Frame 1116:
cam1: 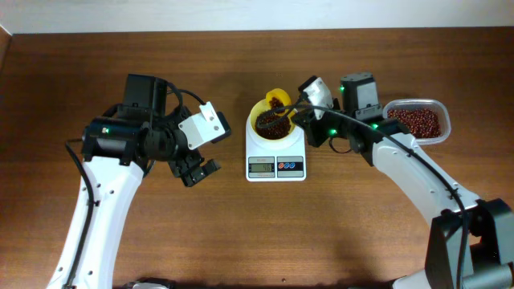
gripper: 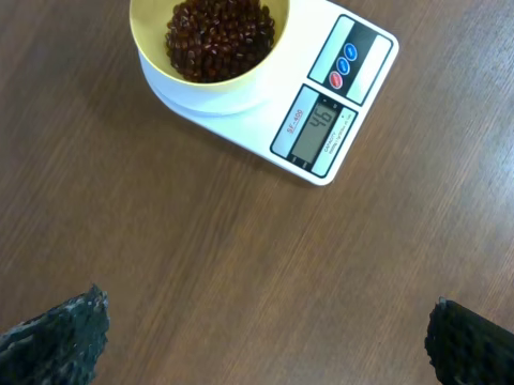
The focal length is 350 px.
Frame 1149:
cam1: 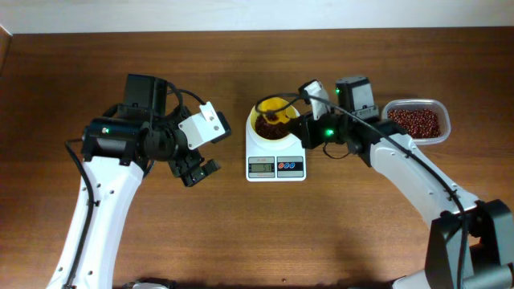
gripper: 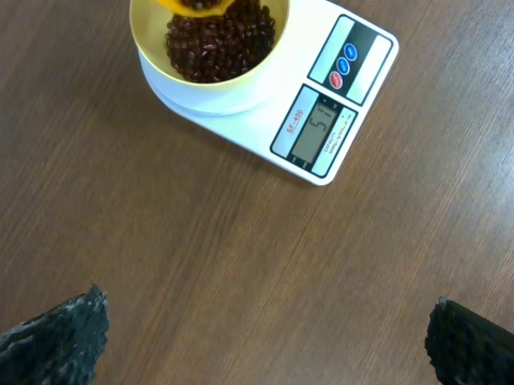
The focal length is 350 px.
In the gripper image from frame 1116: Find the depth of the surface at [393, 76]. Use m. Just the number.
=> 0.319
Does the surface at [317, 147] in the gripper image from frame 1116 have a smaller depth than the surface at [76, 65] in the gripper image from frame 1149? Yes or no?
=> Yes.
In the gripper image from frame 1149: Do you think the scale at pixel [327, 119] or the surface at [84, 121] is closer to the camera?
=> scale at pixel [327, 119]
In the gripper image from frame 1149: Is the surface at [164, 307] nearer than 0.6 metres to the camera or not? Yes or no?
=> Yes.
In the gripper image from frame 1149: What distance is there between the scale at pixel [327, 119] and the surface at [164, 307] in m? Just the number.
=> 0.227
